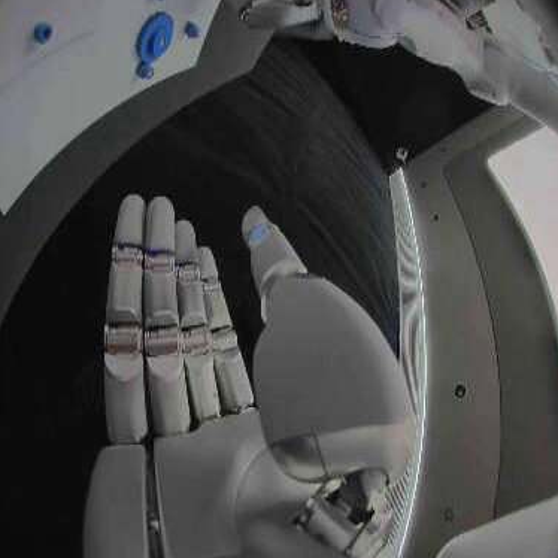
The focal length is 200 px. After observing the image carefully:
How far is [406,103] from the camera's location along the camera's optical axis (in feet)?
6.918

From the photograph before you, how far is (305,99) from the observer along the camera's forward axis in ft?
5.136

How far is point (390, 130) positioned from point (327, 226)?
2.459m

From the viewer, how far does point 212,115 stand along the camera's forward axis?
0.791m

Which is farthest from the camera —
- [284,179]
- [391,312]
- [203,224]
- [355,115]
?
[355,115]

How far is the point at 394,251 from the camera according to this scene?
1781 millimetres

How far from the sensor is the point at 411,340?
1.276 metres

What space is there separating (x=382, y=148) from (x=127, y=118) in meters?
3.360

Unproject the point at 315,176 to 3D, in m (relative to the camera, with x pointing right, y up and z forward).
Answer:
(0.232, 0.506, 1.185)

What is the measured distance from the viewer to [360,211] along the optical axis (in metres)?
1.473

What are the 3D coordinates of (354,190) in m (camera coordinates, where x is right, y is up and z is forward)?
(0.616, 0.577, 1.530)

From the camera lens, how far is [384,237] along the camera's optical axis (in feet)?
5.455

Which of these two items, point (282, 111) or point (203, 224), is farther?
point (282, 111)

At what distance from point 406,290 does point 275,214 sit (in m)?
1.340

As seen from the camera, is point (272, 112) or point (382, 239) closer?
point (272, 112)

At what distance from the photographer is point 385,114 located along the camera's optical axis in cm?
234.9

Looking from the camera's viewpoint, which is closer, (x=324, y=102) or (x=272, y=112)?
(x=272, y=112)

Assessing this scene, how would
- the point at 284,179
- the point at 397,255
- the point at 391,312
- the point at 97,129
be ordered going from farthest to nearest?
the point at 397,255 → the point at 391,312 → the point at 284,179 → the point at 97,129

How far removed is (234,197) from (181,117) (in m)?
0.377

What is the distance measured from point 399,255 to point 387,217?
1.179 ft

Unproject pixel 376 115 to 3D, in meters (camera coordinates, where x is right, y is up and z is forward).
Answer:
(1.456, 1.898, 2.423)

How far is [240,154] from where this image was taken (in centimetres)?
83.0

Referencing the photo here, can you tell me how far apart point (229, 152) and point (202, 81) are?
0.414 metres
